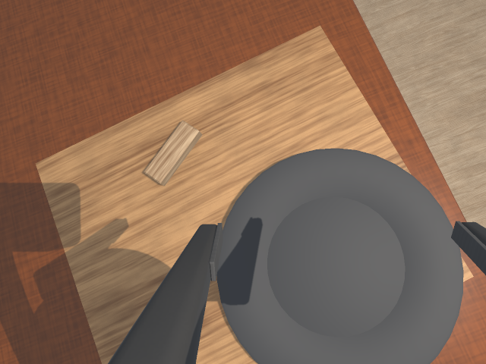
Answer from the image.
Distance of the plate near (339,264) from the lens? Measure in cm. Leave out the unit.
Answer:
36.3
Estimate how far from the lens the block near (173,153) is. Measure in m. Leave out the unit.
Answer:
0.407
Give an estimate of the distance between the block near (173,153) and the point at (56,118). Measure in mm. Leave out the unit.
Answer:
184
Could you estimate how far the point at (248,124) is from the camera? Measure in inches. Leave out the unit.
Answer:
16.5
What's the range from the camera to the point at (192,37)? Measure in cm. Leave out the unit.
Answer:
45.7
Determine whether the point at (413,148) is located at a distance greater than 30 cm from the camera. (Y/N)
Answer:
Y.
